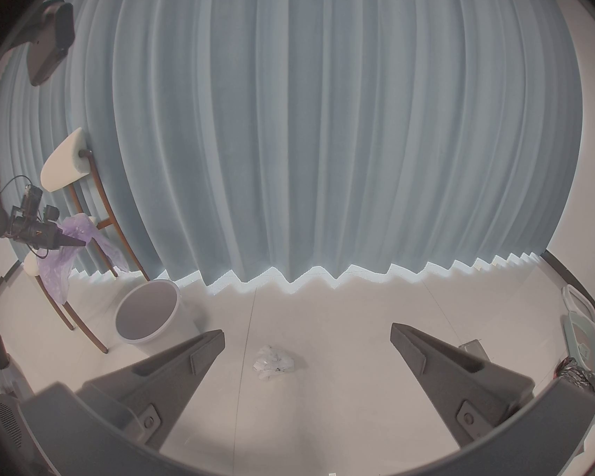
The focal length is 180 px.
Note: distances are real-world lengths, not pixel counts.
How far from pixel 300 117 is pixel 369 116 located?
0.644 feet

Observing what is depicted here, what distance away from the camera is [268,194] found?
0.598m

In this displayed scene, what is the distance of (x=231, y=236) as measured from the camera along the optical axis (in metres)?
0.630

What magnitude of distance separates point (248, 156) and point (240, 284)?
21.57 inches

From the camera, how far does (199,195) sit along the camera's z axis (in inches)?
23.70

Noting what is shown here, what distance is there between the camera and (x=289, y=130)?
1.489 feet

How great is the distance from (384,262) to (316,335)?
43.3 centimetres

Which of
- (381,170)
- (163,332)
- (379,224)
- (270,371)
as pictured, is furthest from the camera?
(379,224)

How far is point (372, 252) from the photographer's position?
29.13 inches

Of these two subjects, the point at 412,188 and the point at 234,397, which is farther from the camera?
the point at 412,188

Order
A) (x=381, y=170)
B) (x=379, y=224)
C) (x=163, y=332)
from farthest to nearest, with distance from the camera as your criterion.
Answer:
1. (x=379, y=224)
2. (x=381, y=170)
3. (x=163, y=332)

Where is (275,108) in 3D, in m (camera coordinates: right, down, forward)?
(-0.064, -0.347, 0.426)

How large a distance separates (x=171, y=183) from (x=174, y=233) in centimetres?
27.6

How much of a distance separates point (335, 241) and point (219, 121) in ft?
1.837

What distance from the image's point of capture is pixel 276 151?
49.5 cm

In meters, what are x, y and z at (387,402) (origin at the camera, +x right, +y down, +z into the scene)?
(0.251, 0.469, 0.362)

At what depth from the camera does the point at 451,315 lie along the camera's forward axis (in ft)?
1.844

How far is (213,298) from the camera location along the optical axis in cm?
72.9

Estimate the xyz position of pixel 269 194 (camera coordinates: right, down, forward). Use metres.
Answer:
(-0.094, -0.145, 0.597)

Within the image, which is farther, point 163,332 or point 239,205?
point 239,205

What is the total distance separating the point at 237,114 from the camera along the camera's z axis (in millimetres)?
461

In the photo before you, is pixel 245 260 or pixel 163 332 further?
pixel 245 260

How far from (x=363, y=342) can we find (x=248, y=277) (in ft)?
1.717
